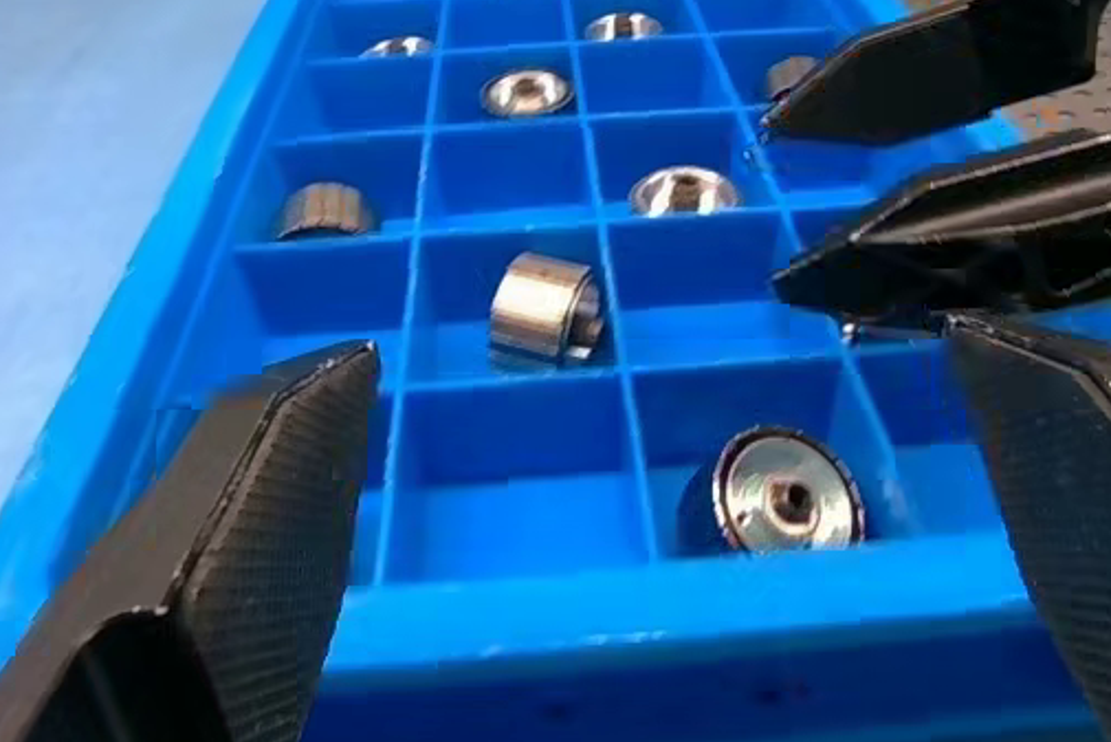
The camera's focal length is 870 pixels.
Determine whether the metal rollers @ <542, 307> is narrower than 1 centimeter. no
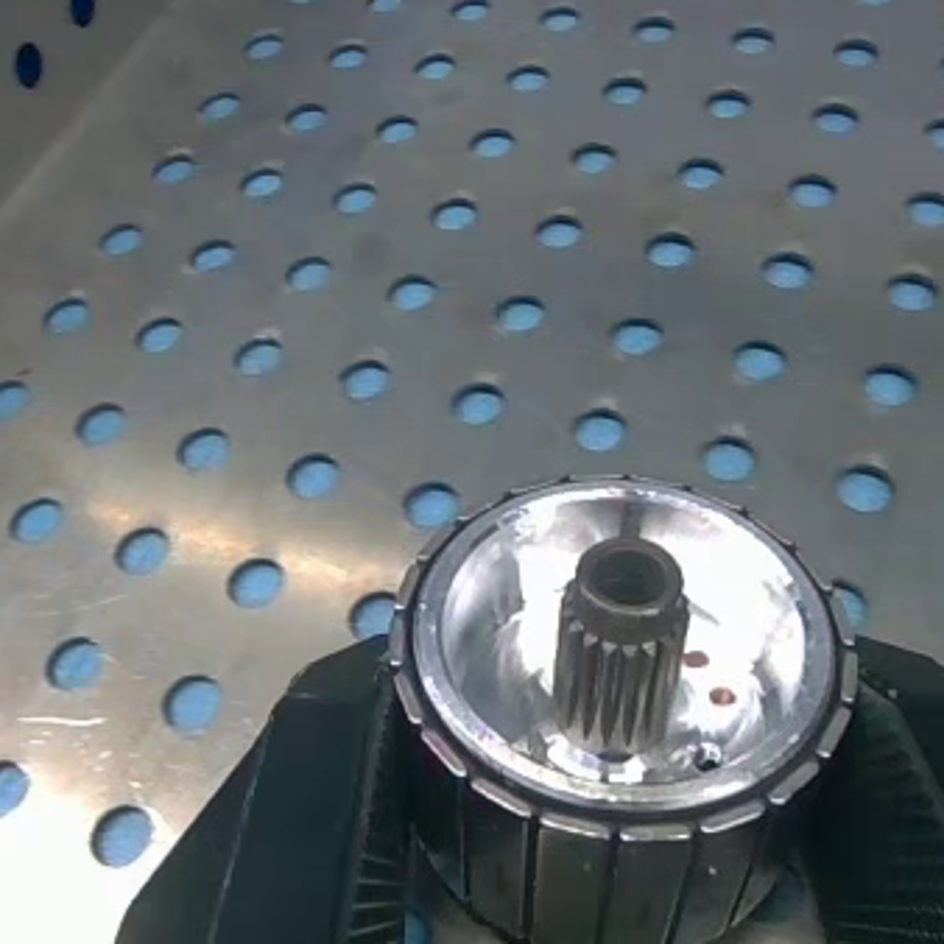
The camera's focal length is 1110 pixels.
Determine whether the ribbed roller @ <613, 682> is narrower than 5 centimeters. yes
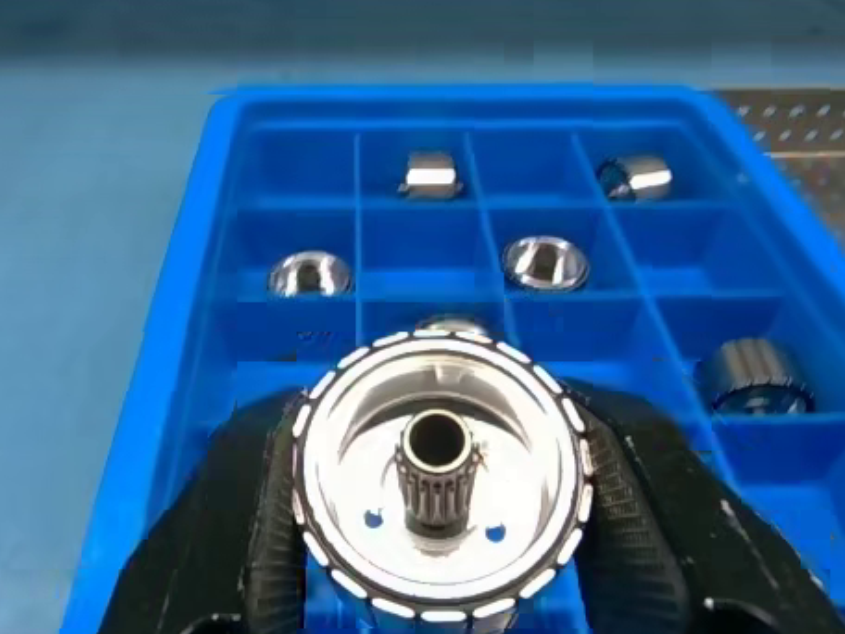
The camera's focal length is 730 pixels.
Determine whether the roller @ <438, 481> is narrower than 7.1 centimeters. yes
